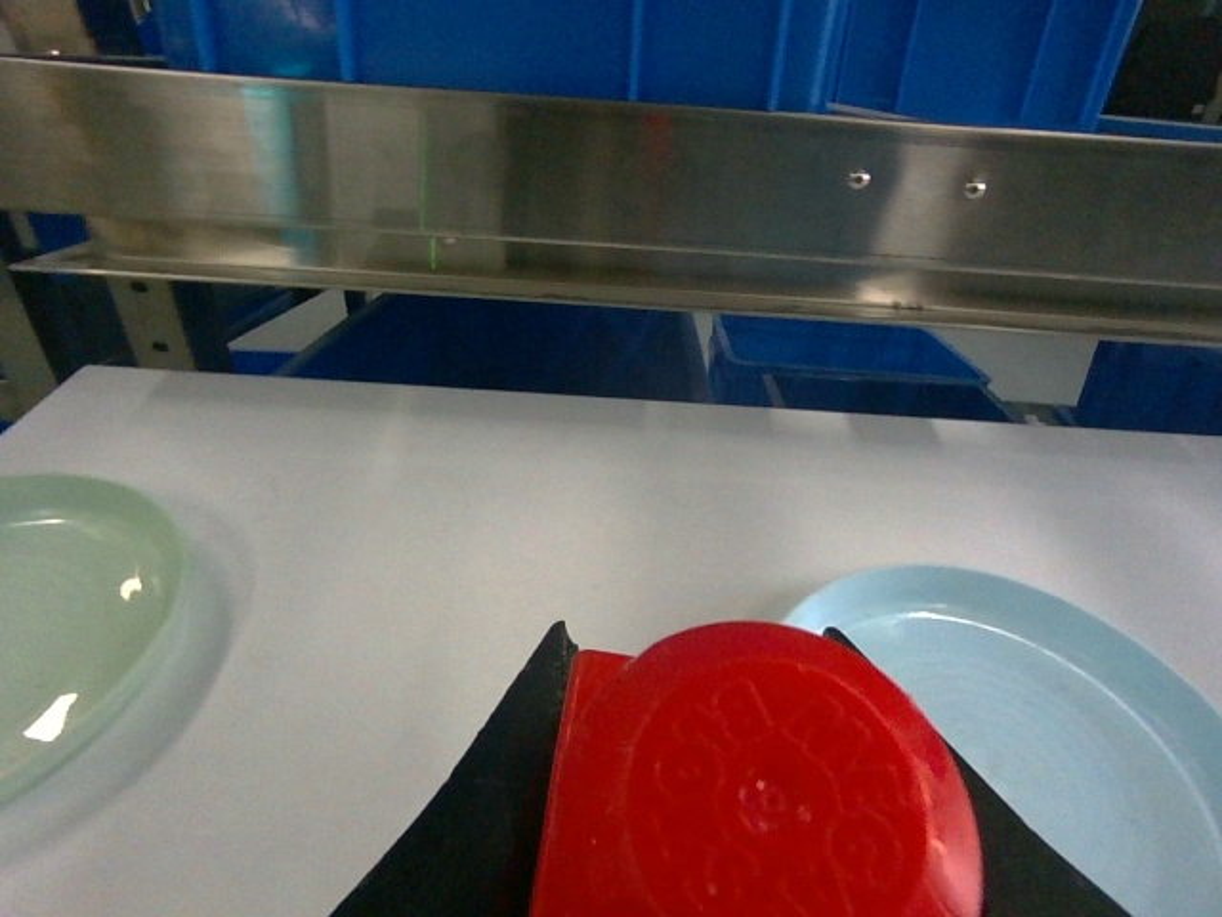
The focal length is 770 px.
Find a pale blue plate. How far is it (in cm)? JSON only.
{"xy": [1079, 709], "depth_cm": 31.0}
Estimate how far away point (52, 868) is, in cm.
24.3
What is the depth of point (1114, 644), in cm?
32.3
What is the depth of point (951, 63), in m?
0.766
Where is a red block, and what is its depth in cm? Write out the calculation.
Location: (755, 784)
Endpoints: (554, 768), (957, 768)
Size in pixels = 957 - 554 = 403 px
Real size ≈ 3.5 cm
Depth = focal length · real size / size in pixels = 770 · 3.5 / 403 = 6.7 cm
